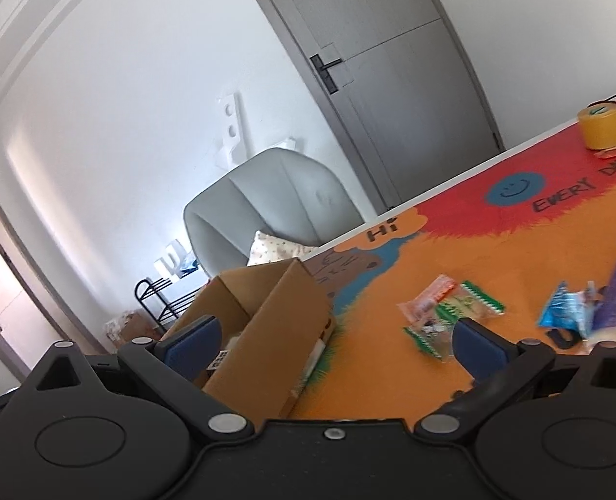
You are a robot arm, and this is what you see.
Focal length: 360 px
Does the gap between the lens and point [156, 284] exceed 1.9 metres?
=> yes
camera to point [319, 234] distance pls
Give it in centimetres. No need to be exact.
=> roughly 107 centimetres
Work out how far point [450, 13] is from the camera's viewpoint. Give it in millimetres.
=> roughly 1494 millimetres
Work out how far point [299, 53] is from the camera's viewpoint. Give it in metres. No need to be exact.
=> roughly 1.70 metres
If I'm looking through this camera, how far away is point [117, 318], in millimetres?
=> roughly 2476 millimetres
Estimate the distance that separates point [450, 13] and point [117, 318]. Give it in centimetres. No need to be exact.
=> roughly 298 centimetres
